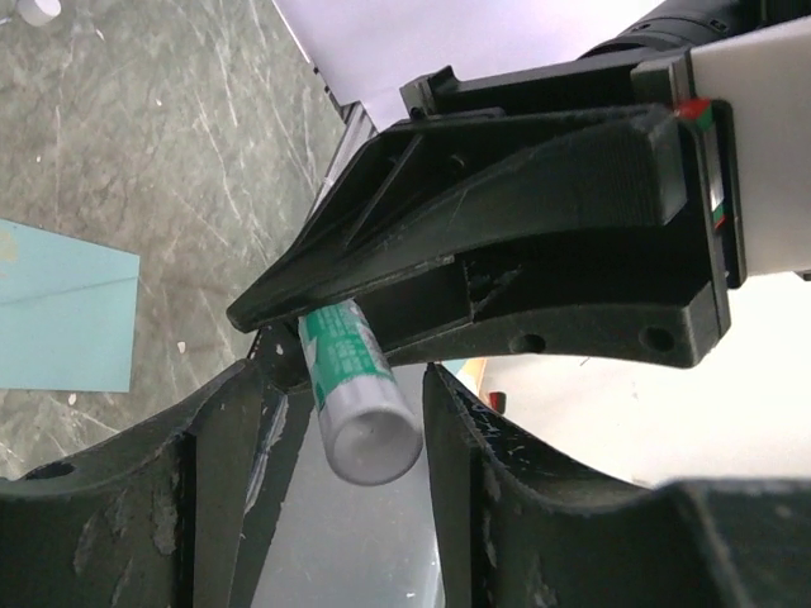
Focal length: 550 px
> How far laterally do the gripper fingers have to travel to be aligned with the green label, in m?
0.002 right
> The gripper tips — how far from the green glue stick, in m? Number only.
0.046
